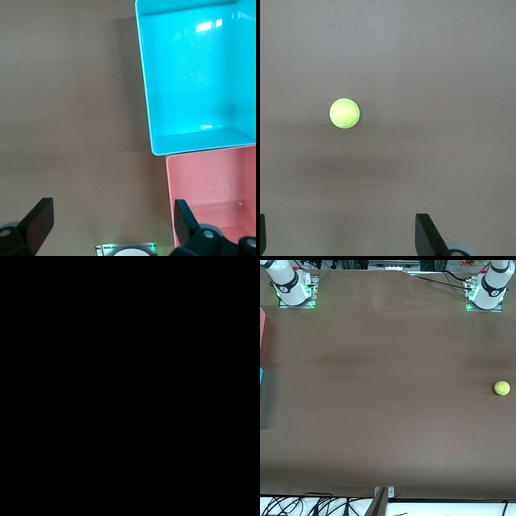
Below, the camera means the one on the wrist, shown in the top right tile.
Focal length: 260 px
Q1. whats the distance to the ball at column 344, row 113 from the gripper fingers
[meters]
A1. 0.387

